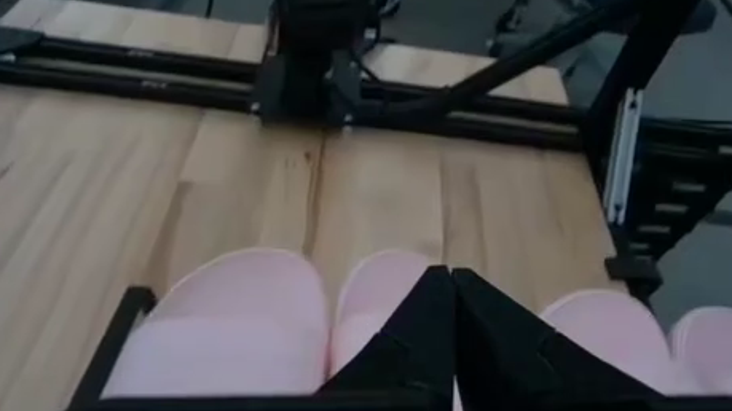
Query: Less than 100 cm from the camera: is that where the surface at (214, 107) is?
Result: yes
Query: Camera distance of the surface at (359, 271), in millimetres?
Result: approx. 299 mm
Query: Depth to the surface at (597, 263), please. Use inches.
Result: approx. 21.3 in
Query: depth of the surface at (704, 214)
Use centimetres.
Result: approx. 68.8 cm
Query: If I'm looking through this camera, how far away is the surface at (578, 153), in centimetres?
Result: approx. 65.3 cm
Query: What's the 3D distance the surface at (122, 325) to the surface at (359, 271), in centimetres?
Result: approx. 12.4 cm
